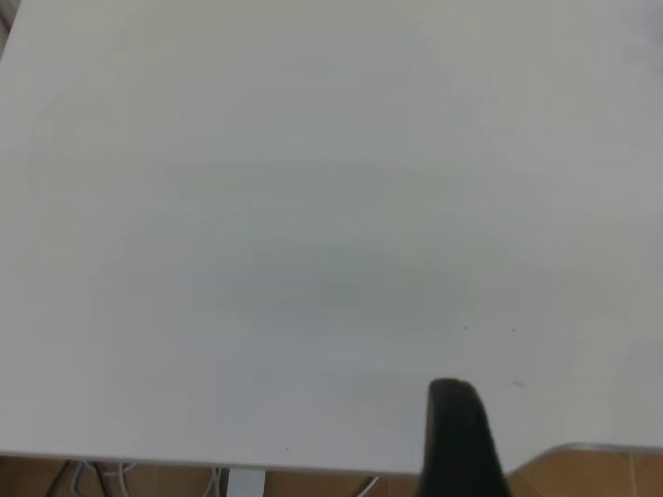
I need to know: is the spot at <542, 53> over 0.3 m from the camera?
Yes.
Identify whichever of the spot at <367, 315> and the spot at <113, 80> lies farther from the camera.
spot at <113, 80>
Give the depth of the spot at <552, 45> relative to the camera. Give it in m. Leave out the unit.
0.605
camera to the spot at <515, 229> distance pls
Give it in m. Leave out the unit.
0.530
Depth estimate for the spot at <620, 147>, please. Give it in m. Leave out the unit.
0.558
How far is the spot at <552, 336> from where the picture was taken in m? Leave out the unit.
0.493
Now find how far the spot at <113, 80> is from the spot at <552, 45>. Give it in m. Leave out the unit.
0.365
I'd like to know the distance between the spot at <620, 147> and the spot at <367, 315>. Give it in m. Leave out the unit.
0.240
